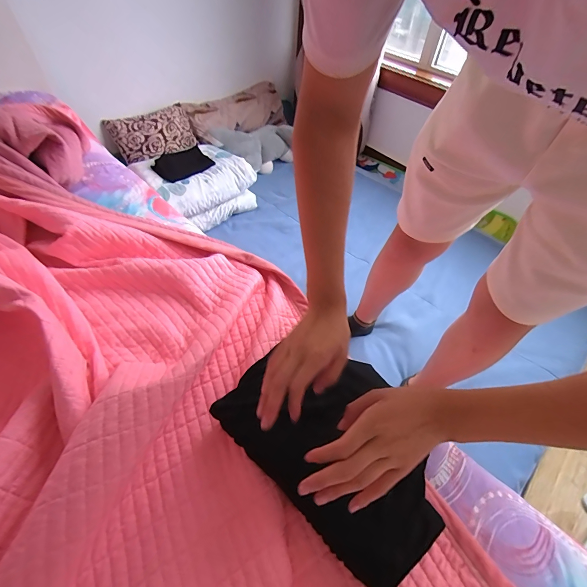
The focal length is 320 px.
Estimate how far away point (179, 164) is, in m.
1.383
